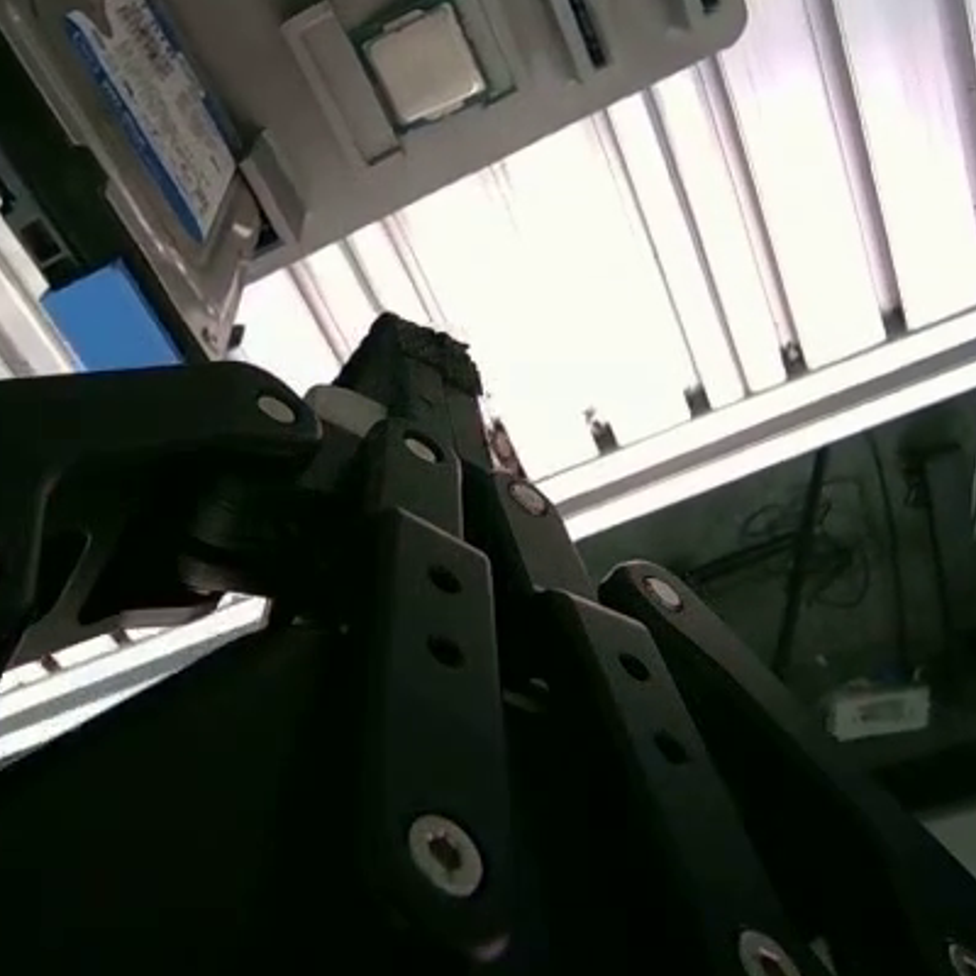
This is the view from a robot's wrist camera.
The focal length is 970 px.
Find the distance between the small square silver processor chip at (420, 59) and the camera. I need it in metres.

Close to 0.315m.

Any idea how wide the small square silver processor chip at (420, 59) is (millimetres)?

Looks like 31mm.

